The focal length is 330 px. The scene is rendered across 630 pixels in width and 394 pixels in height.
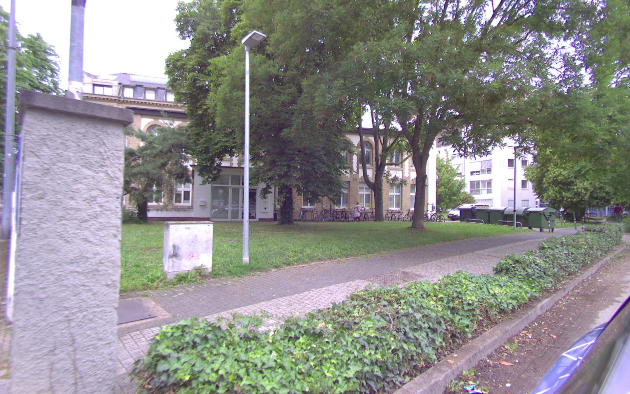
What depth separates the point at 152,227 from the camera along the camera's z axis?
53.0 ft

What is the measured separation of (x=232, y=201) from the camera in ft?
82.4

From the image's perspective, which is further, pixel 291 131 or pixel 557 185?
pixel 557 185

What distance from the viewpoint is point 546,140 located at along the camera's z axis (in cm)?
1159

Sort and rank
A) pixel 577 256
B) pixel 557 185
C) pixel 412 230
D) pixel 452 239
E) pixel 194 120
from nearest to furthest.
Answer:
pixel 577 256
pixel 452 239
pixel 412 230
pixel 194 120
pixel 557 185

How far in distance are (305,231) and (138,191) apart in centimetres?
948

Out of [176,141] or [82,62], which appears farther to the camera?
[176,141]

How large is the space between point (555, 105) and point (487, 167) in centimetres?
5028

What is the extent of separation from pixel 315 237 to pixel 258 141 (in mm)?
4091

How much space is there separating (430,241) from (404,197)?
59.4 feet

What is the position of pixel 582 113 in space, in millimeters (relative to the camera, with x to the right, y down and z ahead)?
(6524, -1847, 7829)

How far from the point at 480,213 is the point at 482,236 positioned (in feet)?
40.1

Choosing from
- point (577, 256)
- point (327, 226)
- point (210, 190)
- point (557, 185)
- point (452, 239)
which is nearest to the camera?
point (577, 256)

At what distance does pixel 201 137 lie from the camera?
58.7ft

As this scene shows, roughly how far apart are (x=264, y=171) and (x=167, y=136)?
6.87 m

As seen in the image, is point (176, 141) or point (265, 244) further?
point (176, 141)

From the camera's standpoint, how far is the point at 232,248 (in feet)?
29.2

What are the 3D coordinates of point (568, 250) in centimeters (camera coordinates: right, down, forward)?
(546, 117, 690)

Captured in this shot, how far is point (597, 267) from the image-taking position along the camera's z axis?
753 cm

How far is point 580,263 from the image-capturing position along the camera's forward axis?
22.7 ft

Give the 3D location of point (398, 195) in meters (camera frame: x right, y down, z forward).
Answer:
(7.95, 0.21, 29.57)

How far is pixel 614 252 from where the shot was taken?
32.2 ft

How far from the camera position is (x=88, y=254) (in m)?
7.28
